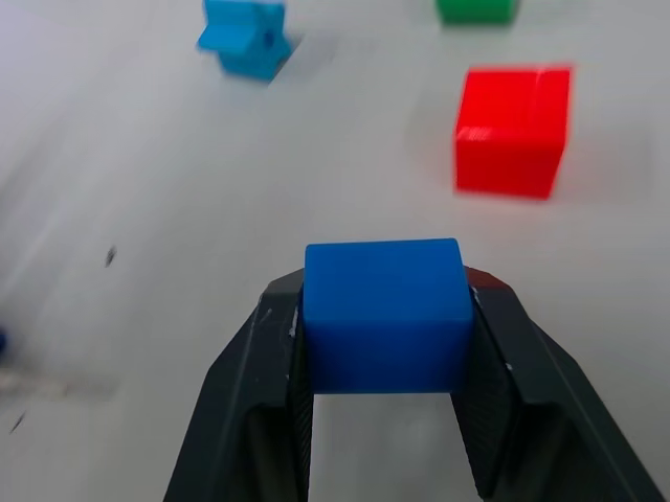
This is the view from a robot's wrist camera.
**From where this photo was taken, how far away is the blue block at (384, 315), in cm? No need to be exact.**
7 cm.

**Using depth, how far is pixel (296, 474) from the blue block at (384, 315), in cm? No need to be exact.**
3 cm.

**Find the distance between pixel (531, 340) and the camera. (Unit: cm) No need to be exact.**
6 cm.

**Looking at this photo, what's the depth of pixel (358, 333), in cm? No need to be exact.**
7 cm.

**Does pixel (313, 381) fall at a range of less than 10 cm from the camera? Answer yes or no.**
Yes.

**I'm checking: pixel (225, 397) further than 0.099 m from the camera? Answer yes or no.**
No.

